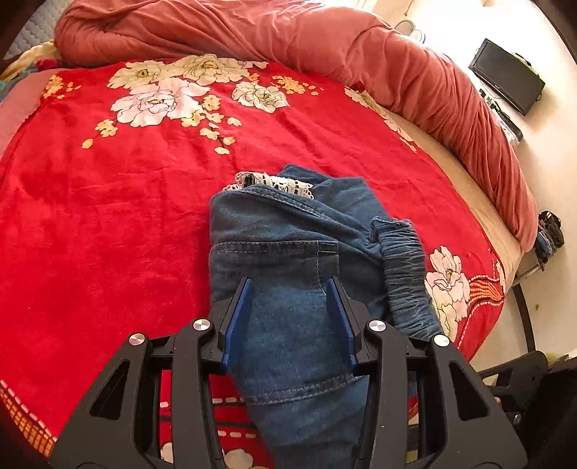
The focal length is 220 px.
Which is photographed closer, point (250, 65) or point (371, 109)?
point (250, 65)

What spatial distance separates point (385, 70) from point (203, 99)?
568mm

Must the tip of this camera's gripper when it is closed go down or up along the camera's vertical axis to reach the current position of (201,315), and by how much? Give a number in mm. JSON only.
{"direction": "down", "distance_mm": 20}

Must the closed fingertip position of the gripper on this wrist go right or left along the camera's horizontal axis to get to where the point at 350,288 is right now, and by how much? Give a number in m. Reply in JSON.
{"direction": "right", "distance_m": 0.041}

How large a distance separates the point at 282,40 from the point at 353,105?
0.24m

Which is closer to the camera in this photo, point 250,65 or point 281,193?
point 281,193

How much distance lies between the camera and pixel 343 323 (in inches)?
3.25

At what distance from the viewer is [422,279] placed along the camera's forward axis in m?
0.13

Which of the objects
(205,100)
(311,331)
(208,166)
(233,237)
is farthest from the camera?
(205,100)

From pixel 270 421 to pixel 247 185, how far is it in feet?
0.50

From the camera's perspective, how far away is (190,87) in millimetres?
287

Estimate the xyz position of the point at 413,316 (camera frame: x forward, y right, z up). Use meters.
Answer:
(0.120, 0.080, -0.055)

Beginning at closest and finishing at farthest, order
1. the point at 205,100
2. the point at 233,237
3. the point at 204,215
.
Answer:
1. the point at 233,237
2. the point at 204,215
3. the point at 205,100

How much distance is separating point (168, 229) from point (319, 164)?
19.3cm

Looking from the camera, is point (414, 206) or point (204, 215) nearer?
point (204, 215)

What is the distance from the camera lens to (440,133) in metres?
0.60

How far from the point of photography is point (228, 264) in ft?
0.42

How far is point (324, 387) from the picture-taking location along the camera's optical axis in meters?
0.09

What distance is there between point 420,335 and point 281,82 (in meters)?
0.49

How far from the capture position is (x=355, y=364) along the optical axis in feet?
0.21

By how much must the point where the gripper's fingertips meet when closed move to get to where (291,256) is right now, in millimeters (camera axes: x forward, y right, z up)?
(3, 2, 20)

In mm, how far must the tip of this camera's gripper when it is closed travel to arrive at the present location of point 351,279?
43

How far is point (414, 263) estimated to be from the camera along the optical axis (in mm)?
132

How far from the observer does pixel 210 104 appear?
0.27 meters

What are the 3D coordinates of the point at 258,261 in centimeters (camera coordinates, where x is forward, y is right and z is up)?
(13.0, -1.8, -1.7)

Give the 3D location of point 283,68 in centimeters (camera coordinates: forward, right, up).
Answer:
(44.3, -1.2, 40.4)

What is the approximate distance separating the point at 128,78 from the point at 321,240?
0.46 metres
